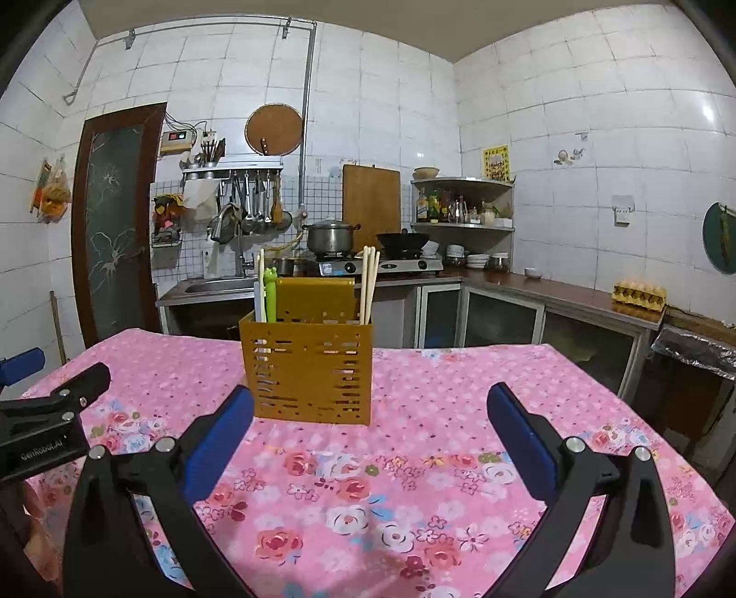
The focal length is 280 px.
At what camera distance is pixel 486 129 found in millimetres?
1792

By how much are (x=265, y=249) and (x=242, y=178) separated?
0.436 meters

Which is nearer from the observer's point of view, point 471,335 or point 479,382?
point 479,382

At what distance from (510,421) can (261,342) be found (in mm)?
275

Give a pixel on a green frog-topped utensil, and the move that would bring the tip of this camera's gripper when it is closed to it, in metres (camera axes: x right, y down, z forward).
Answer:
(270, 295), offset (-0.128, -0.046, 0.224)

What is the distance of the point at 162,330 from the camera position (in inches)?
54.76

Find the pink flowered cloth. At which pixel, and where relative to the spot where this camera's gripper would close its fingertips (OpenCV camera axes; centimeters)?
(437, 405), offset (9.4, 10.4, 23.2)

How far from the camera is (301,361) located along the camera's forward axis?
1.002 feet

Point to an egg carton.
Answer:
[640, 292]

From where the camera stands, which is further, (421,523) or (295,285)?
(295,285)

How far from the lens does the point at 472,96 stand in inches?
71.73

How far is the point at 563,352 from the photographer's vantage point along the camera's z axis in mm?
1034

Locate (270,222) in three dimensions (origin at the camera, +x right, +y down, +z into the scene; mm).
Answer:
(-547, -445, 1481)

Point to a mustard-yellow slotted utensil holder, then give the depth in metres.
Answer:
(309, 368), 0.308 metres

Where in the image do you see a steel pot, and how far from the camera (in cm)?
[330, 236], 137.7 cm

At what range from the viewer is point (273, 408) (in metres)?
0.320

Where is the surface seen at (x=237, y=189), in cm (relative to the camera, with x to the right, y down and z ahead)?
(-71.0, -61.1, 133.7)

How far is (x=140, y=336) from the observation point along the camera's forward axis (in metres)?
0.520

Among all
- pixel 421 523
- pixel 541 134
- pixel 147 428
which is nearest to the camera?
pixel 421 523

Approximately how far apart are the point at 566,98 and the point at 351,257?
177.8 centimetres

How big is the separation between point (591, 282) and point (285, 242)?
1850mm

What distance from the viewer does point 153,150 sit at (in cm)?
112.7
